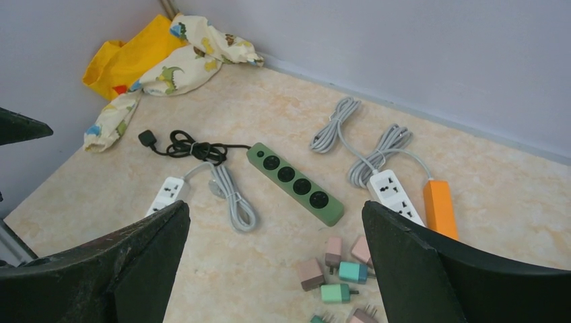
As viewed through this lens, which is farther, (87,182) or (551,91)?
(87,182)

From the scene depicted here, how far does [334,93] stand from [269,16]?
0.25 m

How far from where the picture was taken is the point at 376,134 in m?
0.67

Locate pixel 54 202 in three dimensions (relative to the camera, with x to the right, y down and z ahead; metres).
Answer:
(-0.566, 0.095, 0.705)

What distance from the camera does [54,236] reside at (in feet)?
2.15

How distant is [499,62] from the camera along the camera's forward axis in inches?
20.20

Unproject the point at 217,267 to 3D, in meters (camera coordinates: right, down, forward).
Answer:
(-0.133, 0.201, 0.561)

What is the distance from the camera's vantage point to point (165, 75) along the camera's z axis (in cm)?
78.4

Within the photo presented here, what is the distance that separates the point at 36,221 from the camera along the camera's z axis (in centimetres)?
68.4

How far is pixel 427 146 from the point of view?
2.062ft

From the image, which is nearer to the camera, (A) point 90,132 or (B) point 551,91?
(B) point 551,91

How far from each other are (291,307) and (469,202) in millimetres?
386

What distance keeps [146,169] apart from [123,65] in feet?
1.06

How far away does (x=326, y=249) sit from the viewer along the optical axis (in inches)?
21.55

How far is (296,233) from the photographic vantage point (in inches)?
22.55

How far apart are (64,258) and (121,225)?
0.66m

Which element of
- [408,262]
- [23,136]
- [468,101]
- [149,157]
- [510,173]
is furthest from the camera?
[149,157]

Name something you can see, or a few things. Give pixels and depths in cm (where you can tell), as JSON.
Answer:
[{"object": "white strip", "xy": [167, 196], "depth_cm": 62.8}, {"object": "black cable", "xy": [191, 144]}, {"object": "green power strip", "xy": [294, 183], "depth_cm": 59.7}]
